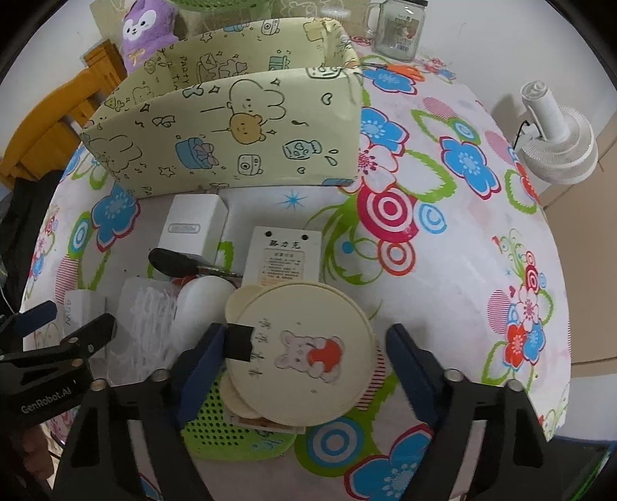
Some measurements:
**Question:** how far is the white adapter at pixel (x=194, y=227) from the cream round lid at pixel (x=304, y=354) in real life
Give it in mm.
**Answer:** 106

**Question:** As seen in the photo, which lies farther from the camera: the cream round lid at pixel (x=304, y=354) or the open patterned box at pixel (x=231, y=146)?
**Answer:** open patterned box

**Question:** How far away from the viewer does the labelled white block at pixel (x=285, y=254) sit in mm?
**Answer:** 141

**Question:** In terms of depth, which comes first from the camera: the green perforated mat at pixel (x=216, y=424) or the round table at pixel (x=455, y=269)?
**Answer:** green perforated mat

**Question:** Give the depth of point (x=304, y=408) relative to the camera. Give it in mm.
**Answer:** 96

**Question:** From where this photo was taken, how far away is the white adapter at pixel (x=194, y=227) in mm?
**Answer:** 144

